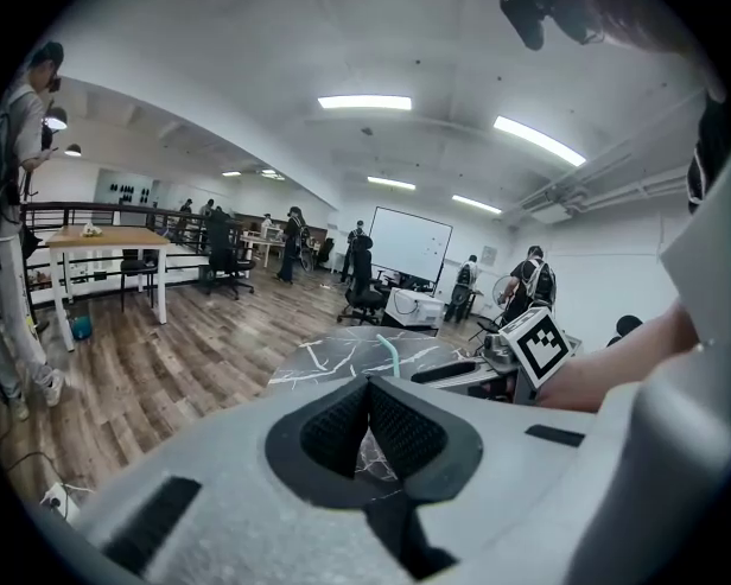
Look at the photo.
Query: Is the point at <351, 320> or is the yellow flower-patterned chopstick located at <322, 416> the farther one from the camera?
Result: not in the image
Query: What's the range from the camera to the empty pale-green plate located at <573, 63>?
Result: no empty pale-green plate in view
